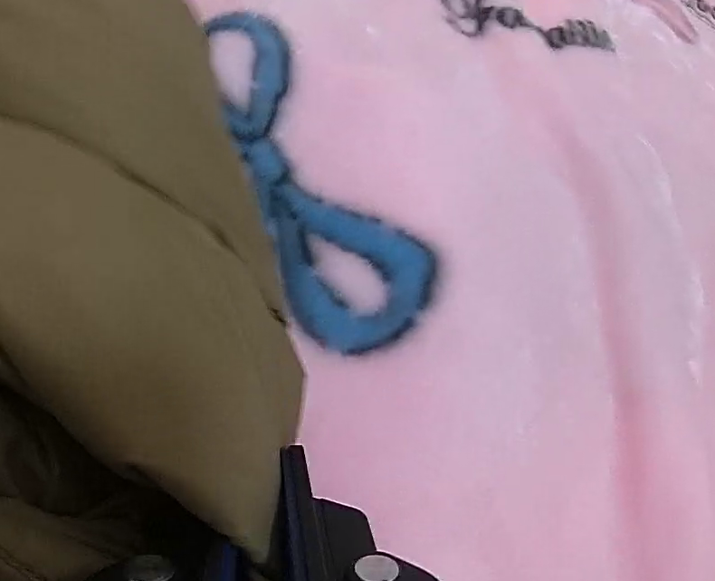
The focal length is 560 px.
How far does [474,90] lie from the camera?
0.716ft

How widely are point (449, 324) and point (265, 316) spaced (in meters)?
0.06

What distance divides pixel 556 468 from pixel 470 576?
41 mm

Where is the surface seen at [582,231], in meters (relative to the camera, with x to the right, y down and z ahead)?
(0.085, -0.023, 0.196)

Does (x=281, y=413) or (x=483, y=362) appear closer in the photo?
(x=281, y=413)

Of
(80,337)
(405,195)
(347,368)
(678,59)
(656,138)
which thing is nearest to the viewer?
(80,337)

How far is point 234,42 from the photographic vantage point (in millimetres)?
188

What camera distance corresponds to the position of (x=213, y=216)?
107 mm

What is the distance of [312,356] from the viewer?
0.14 meters

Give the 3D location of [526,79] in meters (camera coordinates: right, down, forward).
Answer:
(0.081, -0.098, 0.239)

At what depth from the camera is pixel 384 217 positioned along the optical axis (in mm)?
164

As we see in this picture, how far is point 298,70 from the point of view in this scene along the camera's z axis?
18.9 centimetres

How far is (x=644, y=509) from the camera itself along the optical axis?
14.9 centimetres

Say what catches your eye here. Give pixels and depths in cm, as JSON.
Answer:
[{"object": "blanket", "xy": [531, 229], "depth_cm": 18.6}]

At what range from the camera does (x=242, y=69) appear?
0.18 meters

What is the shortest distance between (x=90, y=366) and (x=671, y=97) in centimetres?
35.0

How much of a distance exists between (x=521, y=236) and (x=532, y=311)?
28 mm

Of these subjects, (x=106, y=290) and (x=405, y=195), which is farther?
(x=405, y=195)
